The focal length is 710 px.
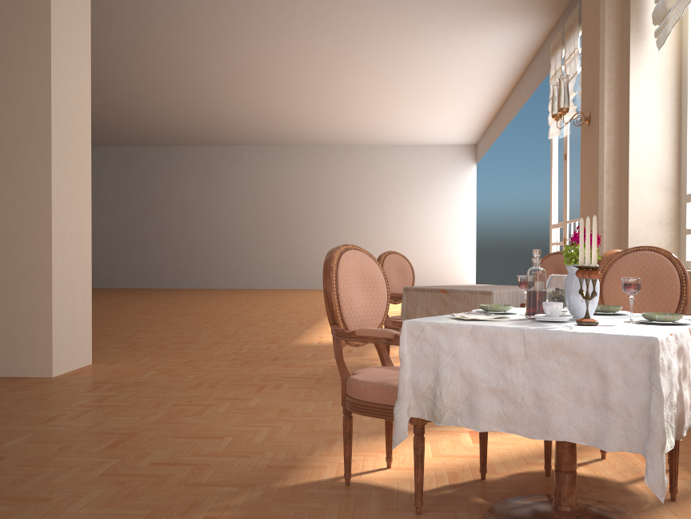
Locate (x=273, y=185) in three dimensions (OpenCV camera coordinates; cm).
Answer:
(-199, -206, 1989)

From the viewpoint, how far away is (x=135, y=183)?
2020 cm

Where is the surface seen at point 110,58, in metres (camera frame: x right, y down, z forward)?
(-3.68, -3.16, 11.30)

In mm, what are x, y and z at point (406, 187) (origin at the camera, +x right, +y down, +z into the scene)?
(1694, -1977, 19594)

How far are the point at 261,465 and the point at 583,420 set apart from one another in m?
1.55

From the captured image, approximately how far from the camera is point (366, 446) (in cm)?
328

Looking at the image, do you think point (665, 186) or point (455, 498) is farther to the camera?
point (665, 186)

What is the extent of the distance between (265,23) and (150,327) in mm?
4275

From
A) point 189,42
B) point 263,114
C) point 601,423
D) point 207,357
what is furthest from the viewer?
point 263,114

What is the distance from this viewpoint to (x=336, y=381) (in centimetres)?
501

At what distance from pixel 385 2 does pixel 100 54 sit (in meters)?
4.91

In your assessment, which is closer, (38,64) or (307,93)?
(38,64)

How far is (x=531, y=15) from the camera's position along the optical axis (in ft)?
29.9

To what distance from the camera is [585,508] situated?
90.0 inches

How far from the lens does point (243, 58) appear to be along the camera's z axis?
36.8 ft

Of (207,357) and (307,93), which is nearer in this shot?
(207,357)

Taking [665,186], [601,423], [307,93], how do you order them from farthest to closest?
[307,93], [665,186], [601,423]

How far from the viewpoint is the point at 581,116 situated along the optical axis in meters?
5.66

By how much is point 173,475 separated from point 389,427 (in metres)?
0.89

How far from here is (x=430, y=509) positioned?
2448 millimetres

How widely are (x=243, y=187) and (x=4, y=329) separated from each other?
14.9 m

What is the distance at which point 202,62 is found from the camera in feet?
37.6

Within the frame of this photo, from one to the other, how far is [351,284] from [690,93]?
10.7ft
